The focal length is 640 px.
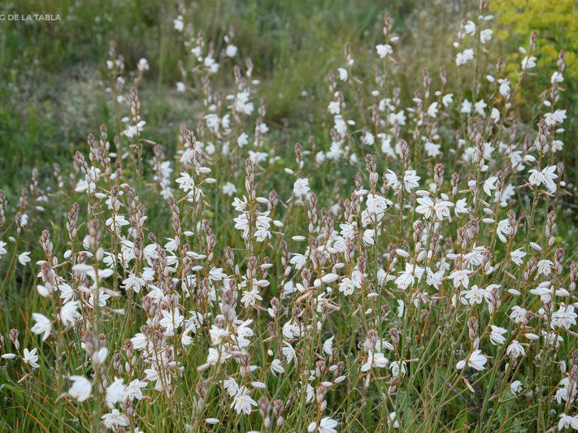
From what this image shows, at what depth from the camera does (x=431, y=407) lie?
208 cm

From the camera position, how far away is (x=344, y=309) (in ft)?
9.65

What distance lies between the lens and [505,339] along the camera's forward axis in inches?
80.0

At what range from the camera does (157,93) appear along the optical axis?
6.18 meters

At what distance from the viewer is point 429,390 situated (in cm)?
245

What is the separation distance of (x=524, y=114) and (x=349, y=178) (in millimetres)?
2040

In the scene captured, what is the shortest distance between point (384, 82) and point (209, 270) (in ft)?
5.72

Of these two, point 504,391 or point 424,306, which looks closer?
point 504,391

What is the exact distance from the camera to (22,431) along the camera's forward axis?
88.3 inches

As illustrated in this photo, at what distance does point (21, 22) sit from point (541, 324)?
6.37 m

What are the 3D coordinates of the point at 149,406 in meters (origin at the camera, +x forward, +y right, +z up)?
(2.08, -0.46, -0.62)

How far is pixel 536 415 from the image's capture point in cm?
248

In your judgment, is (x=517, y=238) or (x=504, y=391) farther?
(x=517, y=238)

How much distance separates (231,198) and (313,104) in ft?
6.89

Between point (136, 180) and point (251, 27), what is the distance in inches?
148

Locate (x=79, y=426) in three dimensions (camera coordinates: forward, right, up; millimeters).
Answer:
(2283, -757, -760)

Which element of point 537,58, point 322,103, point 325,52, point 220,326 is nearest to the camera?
point 220,326

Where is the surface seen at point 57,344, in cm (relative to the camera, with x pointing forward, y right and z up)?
(157, -58, -32)

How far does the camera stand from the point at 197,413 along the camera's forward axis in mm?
1601

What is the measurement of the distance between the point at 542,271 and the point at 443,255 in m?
0.65

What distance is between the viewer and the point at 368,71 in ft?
20.3

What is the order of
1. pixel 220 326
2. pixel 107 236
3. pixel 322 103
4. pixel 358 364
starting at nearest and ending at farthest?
pixel 220 326, pixel 358 364, pixel 107 236, pixel 322 103

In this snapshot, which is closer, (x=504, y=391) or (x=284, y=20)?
(x=504, y=391)
